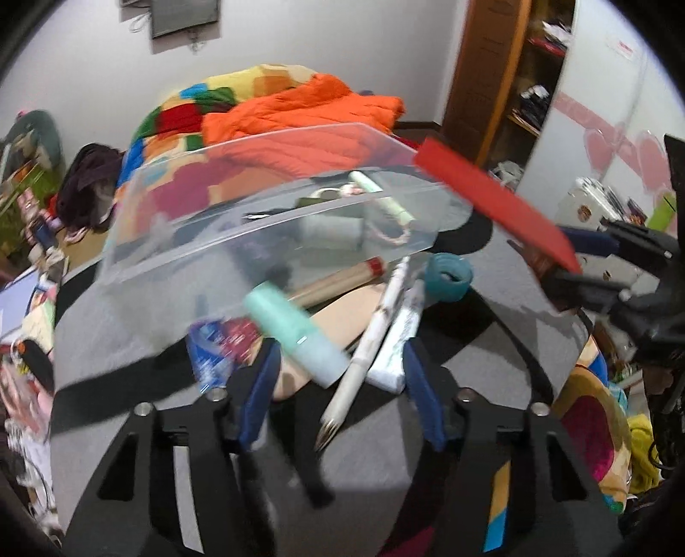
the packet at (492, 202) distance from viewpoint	11.1 centimetres.
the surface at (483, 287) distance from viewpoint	21.1 centimetres.
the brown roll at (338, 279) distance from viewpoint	18.7 centimetres.
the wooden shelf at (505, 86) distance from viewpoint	88.5 centimetres.
